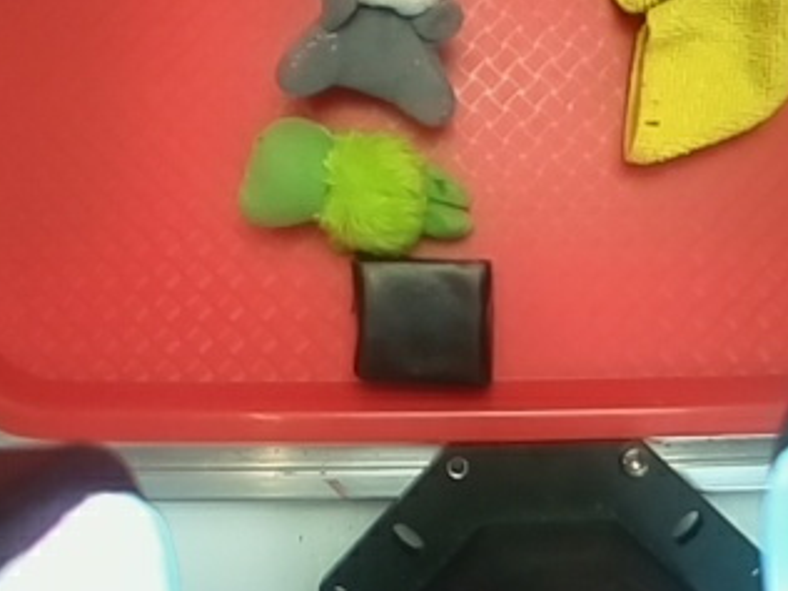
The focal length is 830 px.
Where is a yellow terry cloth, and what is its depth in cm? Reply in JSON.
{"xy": [706, 23], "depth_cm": 25.4}
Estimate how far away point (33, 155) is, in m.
0.28
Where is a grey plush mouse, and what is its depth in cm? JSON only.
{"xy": [382, 13], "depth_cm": 25.0}
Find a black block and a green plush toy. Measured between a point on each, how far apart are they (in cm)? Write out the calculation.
Black block: at (420, 322), depth ~ 26.0 cm
Green plush toy: at (350, 188), depth ~ 25.9 cm
Gap in the image plane ~ 4.8 cm
Depth gap = 26.0 - 25.9 = 0.1 cm
Straight-line distance = sqrt(gap in the image plane**2 + depth gap**2) = sqrt(4.8**2 + 0.1**2) = 4.8 cm
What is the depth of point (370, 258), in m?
0.27
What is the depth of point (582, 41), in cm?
28.1
